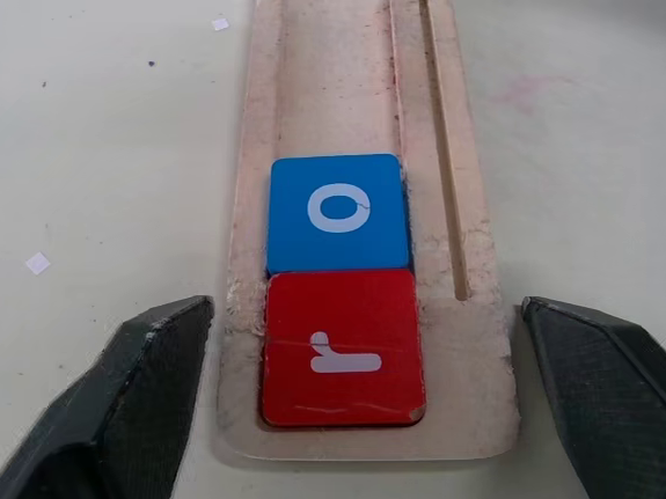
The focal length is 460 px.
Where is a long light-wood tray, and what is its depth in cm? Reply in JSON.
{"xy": [353, 75], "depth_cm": 13.2}
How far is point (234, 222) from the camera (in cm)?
11.1
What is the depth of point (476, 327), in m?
0.096
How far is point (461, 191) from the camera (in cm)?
11.0
